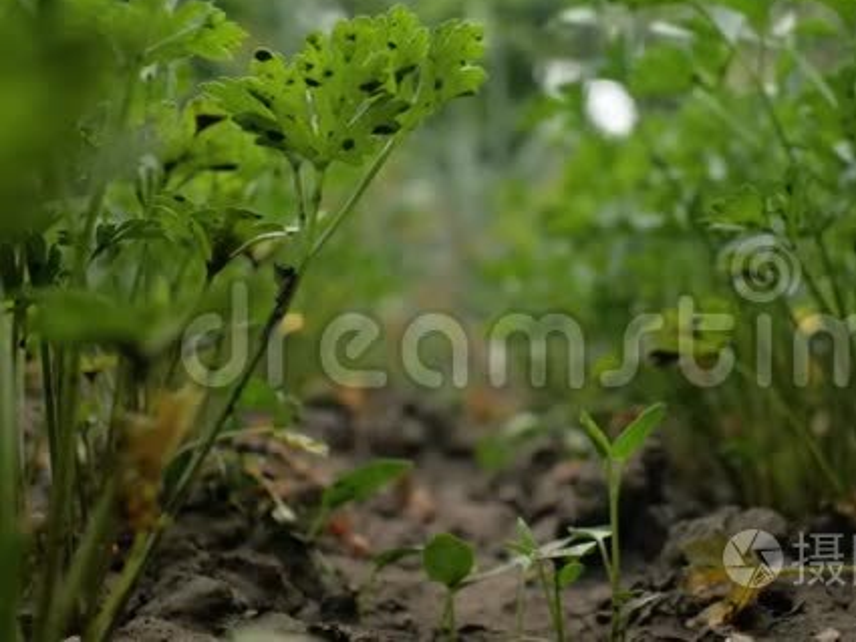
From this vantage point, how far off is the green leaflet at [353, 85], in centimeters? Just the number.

35.8

